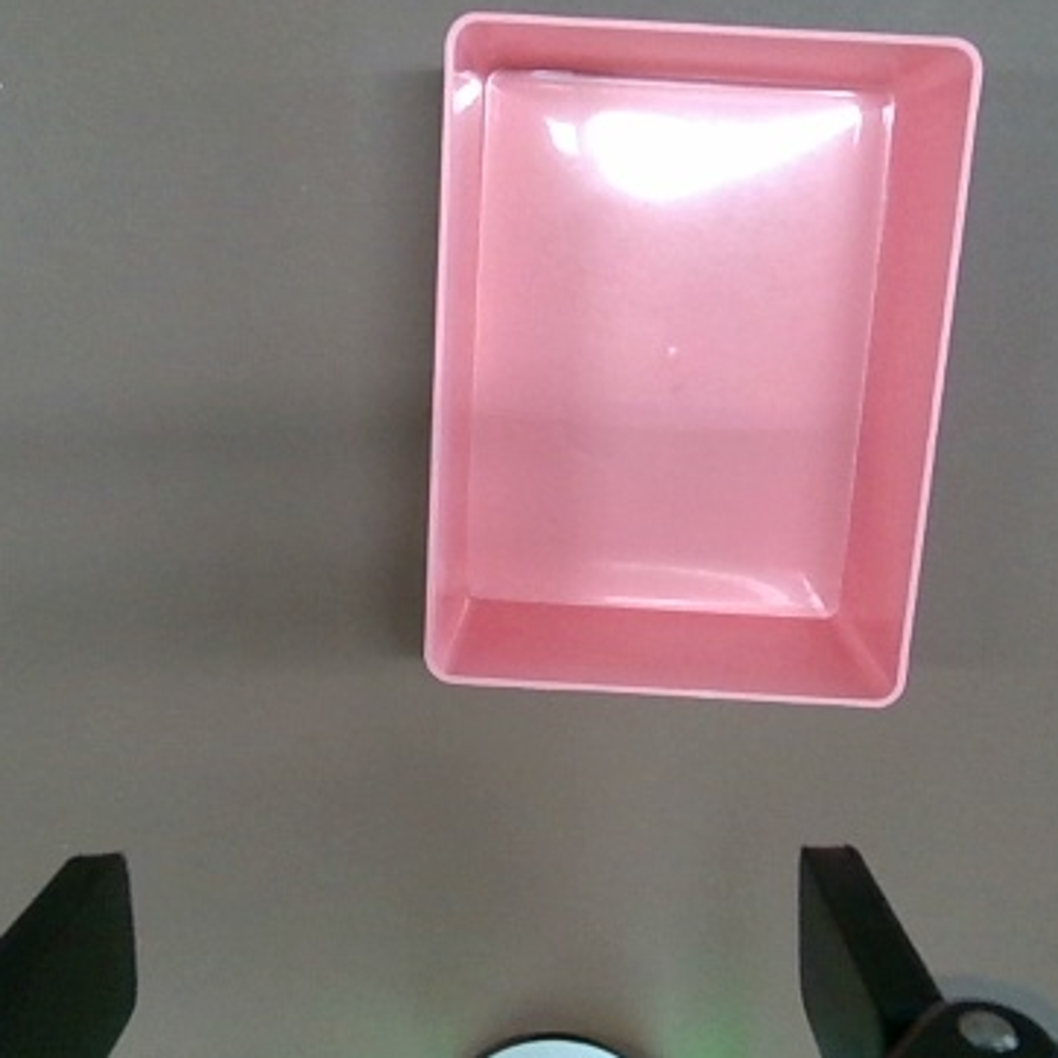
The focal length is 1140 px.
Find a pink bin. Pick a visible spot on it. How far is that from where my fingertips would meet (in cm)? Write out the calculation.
Where the fingertips would meet: at (466, 869), depth ~ 16.4 cm
Pink bin: at (705, 220), depth ~ 61.7 cm
Forward = object depth - fingertip depth = 61.7 - 16.4 = 45.3 cm
Right of the fingertips ~ 10.0 cm
Down from the fingertips ~ -18.9 cm
Total distance = sqrt(forward**2 + right**2 + down**2) = sqrt(45.3**2 + 10.0**2 + (-18.9)**2) = 50.1 cm
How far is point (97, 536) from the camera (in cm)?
66.2
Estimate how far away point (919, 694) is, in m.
0.670
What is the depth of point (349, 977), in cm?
71.9
